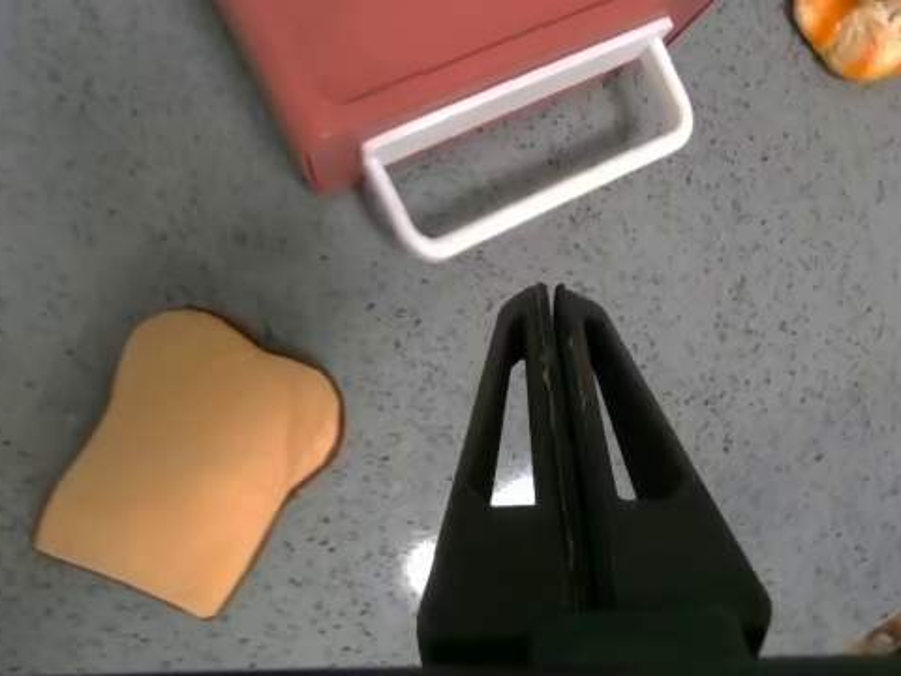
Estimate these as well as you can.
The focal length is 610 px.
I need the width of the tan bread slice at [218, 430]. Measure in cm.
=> 7.9 centimetres
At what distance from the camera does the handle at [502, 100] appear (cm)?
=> 25.3 centimetres
